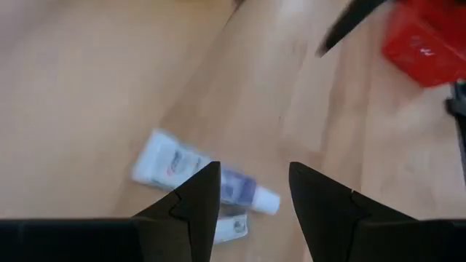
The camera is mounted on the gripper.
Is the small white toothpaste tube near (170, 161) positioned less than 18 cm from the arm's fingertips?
yep
